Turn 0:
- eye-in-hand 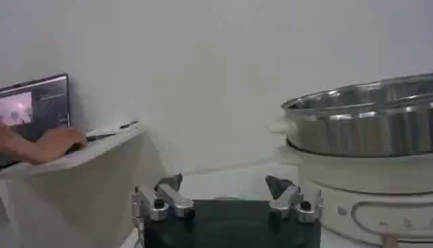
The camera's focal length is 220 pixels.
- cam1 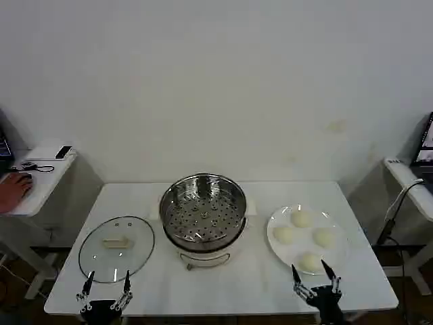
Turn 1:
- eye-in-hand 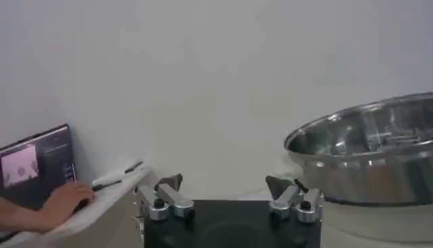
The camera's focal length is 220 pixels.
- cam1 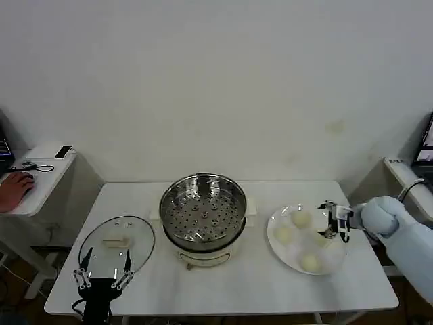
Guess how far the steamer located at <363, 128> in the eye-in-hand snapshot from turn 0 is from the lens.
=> Estimated at 29.0 cm.
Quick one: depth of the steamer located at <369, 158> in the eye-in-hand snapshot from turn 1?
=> I'd say 26.9 cm.
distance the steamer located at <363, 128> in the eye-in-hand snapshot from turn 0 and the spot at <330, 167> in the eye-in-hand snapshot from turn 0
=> 8.2 cm or so.
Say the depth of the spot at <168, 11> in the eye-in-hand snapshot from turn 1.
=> Somewhere near 71.5 cm.
